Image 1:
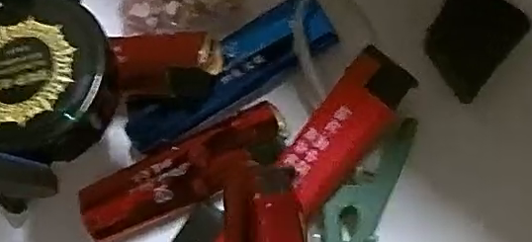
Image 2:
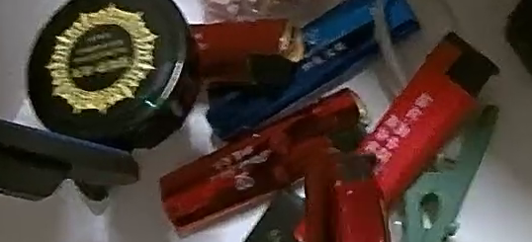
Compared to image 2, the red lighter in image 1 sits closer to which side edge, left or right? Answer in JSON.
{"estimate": "left"}
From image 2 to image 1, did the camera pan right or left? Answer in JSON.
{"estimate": "right"}
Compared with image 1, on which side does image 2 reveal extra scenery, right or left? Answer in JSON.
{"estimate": "left"}
